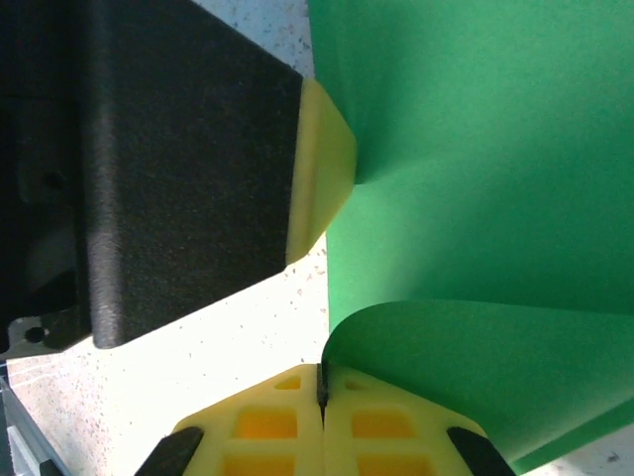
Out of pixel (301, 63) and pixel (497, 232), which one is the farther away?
pixel (301, 63)

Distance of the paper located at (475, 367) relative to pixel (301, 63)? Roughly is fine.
~9 cm

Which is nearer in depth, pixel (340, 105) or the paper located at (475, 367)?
the paper located at (475, 367)

